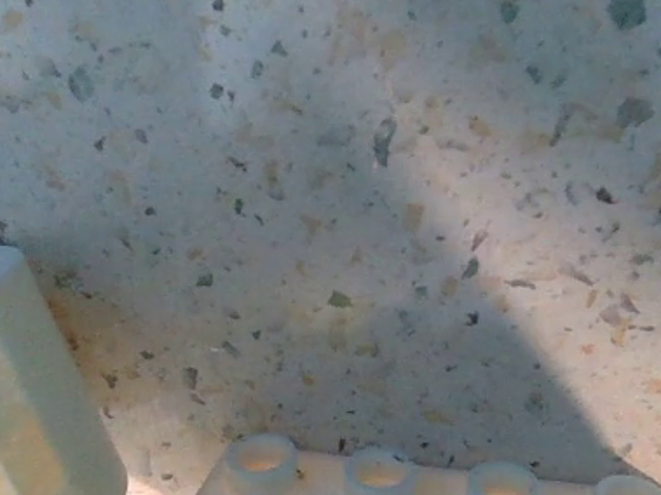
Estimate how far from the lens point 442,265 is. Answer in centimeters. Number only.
8.2
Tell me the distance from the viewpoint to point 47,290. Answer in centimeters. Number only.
9.9
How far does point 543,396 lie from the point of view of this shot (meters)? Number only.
0.085
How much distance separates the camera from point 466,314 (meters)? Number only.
0.083
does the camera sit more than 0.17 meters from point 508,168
No.
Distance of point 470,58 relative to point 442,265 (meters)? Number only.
0.024
